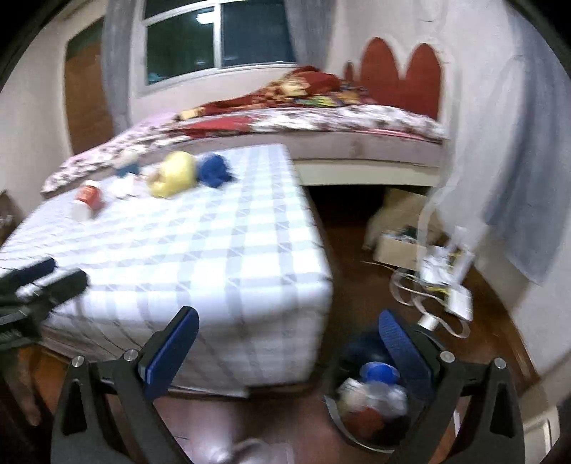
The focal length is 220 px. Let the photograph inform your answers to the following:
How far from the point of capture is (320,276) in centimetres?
17.6

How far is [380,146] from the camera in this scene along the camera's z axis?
26.84 inches

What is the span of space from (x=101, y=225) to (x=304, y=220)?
13.81 inches

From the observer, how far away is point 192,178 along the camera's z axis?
345mm

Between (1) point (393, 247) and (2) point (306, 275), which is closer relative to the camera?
(2) point (306, 275)

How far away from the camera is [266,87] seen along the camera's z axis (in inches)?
58.49

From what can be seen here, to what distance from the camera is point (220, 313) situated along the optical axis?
0.17 meters

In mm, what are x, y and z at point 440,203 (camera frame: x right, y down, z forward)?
(733, -203, 846)

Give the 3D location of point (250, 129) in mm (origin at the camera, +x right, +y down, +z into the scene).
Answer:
(-115, -363, 608)

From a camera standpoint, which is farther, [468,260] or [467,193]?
[467,193]

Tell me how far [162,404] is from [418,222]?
3.900ft

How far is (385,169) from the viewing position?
748 millimetres

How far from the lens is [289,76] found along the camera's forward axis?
4.441 ft

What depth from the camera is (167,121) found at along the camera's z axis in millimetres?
1180

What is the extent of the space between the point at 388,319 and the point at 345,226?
0.97 metres

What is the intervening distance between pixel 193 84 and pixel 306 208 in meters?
2.16

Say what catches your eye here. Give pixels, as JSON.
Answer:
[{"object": "black bin", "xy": [333, 410]}]

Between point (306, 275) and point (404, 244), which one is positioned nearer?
point (306, 275)
